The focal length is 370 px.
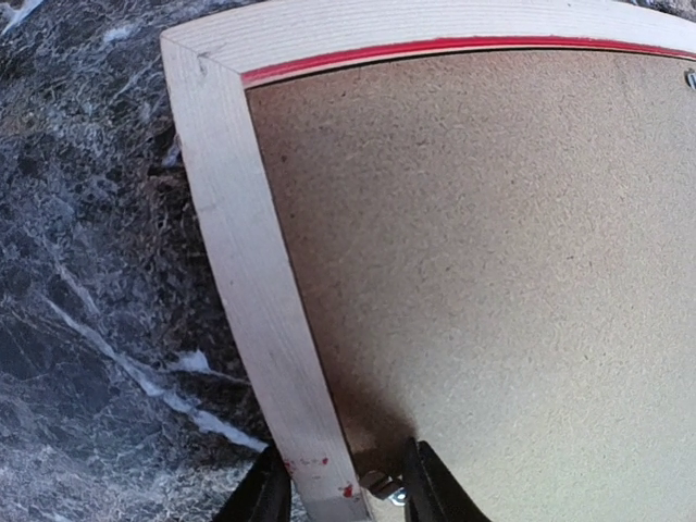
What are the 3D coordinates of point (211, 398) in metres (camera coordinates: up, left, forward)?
(-0.037, 0.035, 0.094)

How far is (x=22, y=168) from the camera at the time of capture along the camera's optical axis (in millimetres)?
77

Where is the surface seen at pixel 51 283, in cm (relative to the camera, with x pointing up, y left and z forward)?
(-0.6, 8.0, 8.3)

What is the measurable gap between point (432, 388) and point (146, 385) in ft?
0.257

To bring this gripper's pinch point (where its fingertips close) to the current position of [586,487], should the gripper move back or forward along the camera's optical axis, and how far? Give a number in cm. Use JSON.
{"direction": "forward", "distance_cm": 1.8}

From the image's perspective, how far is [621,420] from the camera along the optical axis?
0.107 metres

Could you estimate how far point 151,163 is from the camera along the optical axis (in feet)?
0.274

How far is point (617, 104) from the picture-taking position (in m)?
0.088

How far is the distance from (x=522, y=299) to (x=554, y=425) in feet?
0.162

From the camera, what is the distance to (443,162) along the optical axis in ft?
0.279

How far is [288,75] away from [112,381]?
93 millimetres

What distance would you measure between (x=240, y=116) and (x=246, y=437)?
85 millimetres

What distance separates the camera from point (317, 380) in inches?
3.18

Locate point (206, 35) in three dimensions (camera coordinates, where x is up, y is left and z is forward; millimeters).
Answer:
(50, 29, 68)

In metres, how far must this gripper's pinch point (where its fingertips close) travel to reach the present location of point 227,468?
0.037

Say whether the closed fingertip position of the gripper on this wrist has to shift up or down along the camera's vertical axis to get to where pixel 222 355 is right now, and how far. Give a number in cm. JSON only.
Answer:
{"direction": "up", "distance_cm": 3.0}

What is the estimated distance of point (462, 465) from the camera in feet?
0.325

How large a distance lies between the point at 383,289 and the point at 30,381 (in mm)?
110

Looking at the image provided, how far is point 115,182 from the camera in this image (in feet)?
0.271

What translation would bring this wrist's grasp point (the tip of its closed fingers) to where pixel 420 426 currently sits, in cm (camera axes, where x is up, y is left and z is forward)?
(0.9, -2.0, 0.2)

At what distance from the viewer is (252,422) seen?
9.7 centimetres

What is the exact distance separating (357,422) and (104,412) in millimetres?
74
